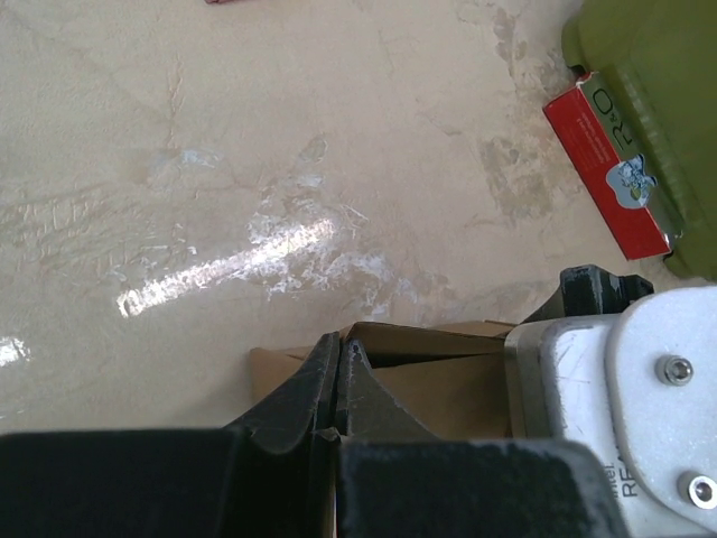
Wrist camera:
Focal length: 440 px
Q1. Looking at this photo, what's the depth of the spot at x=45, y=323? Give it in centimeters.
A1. 22

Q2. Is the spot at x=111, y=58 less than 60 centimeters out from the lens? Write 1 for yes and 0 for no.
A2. 1

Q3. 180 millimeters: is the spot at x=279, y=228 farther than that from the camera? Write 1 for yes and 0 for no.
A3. 1

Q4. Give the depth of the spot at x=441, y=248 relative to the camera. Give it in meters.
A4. 0.34

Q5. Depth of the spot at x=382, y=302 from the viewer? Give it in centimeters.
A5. 31

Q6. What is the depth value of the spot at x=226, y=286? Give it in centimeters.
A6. 26

